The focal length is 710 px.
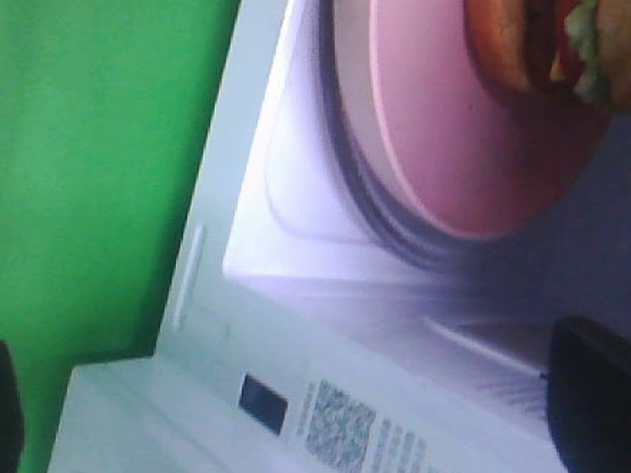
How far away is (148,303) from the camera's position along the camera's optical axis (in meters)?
0.272

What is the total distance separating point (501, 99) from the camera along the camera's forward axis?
33.6 centimetres

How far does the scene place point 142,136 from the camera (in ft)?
0.817

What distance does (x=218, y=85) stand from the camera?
266 millimetres

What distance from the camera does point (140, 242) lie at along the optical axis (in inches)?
10.30

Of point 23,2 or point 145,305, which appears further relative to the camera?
point 145,305

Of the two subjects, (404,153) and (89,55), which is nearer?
(89,55)

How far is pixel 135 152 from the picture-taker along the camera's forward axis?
0.249 metres

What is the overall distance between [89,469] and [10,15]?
0.140 m

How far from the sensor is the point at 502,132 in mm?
339

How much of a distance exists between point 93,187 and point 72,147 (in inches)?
0.65

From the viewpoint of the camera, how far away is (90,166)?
23.8cm

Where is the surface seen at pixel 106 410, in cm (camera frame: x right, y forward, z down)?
(-6.5, 22.4, 5.4)

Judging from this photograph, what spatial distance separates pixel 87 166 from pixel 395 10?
0.428 feet

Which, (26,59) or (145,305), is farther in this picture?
(145,305)

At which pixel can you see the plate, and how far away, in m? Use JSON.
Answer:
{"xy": [432, 92], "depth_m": 0.304}

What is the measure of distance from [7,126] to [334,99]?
0.374ft

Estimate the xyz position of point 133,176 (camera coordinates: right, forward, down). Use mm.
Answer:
(-65, 251, -21)
